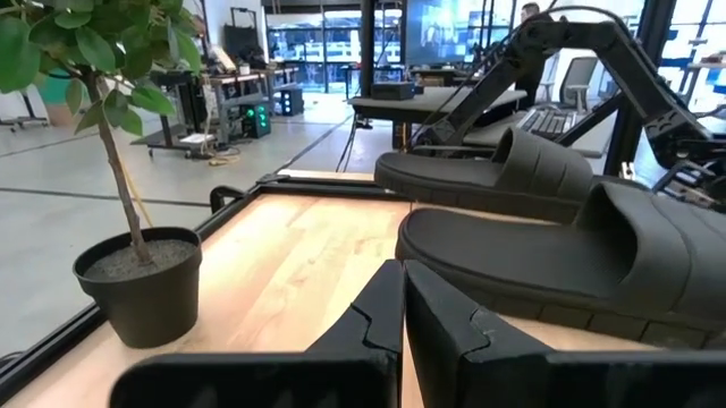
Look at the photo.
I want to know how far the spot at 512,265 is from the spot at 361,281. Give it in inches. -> Roughly 12.2 in in a straight line.
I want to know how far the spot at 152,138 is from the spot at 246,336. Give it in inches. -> Roughly 180.4 in in a straight line.
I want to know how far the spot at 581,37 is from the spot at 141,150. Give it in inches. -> Roughly 186.2 in in a straight line.
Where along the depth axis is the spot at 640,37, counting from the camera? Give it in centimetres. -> Roughly 60.5 cm.
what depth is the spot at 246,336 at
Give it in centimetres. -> Estimated at 41.5 cm.
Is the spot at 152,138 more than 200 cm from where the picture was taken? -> yes
